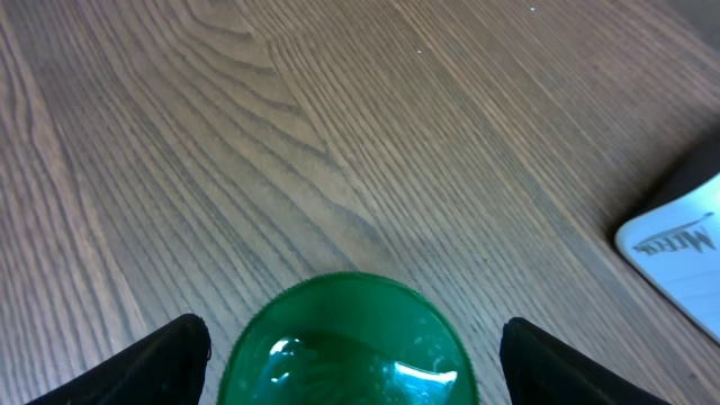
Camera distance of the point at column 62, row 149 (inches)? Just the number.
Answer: 7.7
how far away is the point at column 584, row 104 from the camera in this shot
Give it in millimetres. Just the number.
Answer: 217
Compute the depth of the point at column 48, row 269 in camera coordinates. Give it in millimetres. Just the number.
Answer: 177
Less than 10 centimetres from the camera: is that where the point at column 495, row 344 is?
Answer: No
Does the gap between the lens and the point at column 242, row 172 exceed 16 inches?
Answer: No
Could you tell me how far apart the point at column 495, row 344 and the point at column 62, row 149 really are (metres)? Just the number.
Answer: 0.248
